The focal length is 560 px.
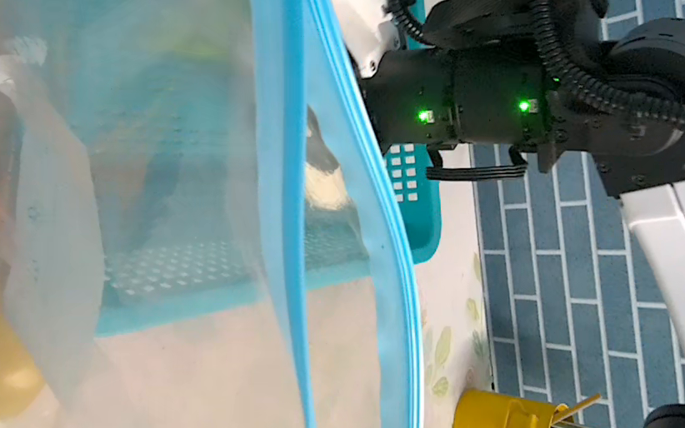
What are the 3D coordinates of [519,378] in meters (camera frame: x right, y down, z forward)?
(0.260, 0.227, 0.876)

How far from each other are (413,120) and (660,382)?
60.9 centimetres

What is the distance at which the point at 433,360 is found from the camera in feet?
2.31

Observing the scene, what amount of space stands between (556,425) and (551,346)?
0.578ft

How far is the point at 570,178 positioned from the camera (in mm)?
790

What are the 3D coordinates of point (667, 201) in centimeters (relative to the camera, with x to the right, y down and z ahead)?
(15.4, -0.6, 27.7)

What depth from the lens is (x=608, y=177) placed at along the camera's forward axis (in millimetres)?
283

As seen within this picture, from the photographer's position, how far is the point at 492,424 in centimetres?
70.1

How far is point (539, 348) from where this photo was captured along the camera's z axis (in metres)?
0.85

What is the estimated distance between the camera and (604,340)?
0.79m

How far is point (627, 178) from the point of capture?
0.28 meters

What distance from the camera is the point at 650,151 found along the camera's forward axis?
0.870 ft

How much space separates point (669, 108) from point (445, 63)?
0.370ft

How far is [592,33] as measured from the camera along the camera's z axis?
11.59 inches

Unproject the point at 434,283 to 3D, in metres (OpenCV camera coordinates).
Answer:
(0.111, 0.080, 0.713)
